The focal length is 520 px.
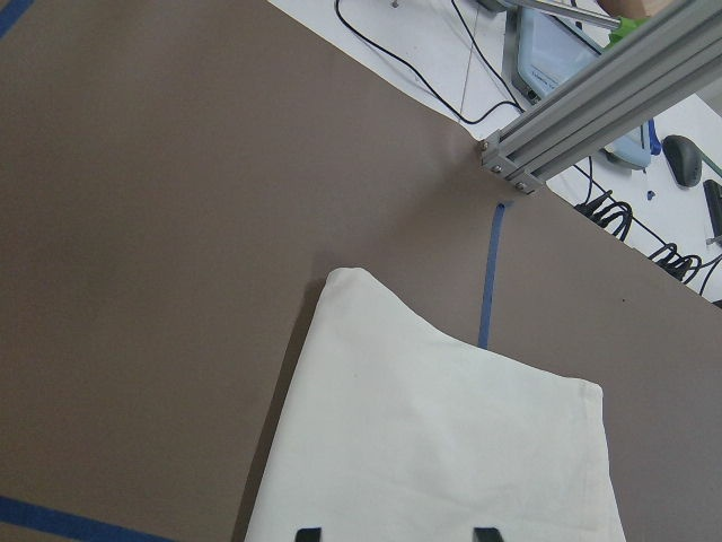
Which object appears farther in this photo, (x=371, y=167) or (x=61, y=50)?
(x=371, y=167)

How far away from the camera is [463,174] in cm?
49.5

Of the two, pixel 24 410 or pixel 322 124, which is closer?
pixel 24 410

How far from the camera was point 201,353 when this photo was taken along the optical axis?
1.024ft

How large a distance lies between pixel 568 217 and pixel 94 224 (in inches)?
18.05

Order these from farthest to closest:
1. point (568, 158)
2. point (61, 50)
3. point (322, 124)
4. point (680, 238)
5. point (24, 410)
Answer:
point (680, 238)
point (568, 158)
point (322, 124)
point (61, 50)
point (24, 410)

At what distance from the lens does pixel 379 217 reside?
422 mm

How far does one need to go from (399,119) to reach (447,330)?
196 mm

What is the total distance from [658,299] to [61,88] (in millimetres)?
615

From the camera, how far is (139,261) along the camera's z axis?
0.31m

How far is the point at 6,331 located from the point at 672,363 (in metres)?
0.61

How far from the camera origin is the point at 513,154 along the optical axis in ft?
1.62

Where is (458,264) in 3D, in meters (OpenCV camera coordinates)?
(0.083, -0.008, 0.452)

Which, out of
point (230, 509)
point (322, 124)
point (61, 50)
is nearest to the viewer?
point (230, 509)

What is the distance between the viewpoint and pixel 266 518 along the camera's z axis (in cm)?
29.8

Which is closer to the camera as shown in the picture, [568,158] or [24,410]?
[24,410]

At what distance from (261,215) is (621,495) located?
1.288 feet

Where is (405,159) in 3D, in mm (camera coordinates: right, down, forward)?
(39, -100, 461)

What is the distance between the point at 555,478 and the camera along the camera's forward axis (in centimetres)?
42.7

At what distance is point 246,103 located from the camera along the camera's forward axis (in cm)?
39.2

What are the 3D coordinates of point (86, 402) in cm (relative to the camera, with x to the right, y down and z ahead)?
(-14.3, 6.7, 27.3)

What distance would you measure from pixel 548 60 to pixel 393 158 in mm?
516

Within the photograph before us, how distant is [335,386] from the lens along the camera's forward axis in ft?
1.15
